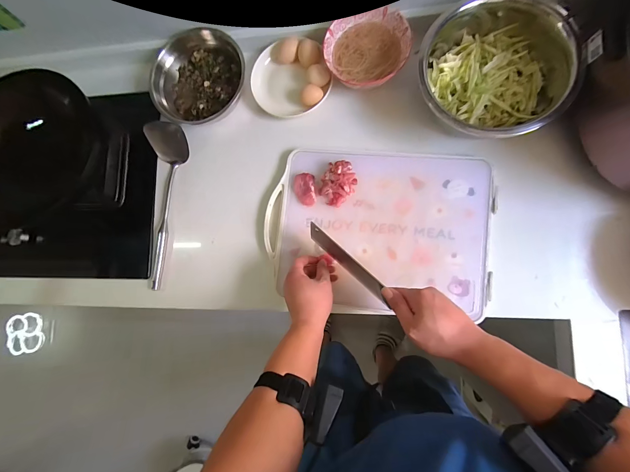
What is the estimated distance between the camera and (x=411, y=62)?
55.6 cm

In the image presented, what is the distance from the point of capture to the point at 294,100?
0.616 meters

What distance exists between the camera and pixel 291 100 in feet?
2.026

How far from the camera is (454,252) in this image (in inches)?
21.00

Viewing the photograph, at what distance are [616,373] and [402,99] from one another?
64.0 cm

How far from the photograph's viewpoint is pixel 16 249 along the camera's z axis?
67.3 centimetres

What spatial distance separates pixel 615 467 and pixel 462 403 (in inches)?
14.34

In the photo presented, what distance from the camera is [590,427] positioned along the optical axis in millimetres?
261

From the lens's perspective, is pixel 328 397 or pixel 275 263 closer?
pixel 328 397

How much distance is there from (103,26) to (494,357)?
1025mm

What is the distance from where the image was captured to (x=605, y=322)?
0.498 m

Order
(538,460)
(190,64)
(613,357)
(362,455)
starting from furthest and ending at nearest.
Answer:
(190,64) > (613,357) > (362,455) > (538,460)

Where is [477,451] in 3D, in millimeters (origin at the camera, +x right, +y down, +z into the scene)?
(175, 231, 302)

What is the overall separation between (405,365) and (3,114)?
102.4 centimetres

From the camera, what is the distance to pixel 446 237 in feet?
1.765

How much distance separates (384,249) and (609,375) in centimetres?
44.7

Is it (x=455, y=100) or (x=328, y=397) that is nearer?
(x=328, y=397)

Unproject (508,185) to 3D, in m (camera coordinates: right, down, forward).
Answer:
(0.369, -0.096, 0.535)

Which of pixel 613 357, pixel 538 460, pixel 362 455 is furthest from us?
pixel 613 357

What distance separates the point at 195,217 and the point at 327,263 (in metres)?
0.338

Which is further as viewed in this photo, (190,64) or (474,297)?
(190,64)

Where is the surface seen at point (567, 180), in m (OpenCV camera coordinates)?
(0.451, -0.100, 0.503)

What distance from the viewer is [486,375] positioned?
1.060 feet
